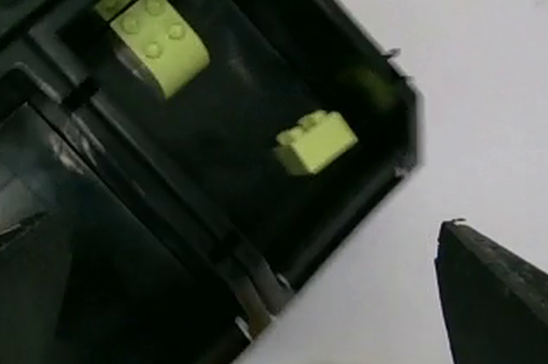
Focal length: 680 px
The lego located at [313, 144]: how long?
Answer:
4.2cm
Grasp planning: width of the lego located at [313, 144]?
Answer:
2.9cm
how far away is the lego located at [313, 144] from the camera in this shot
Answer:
35.9cm
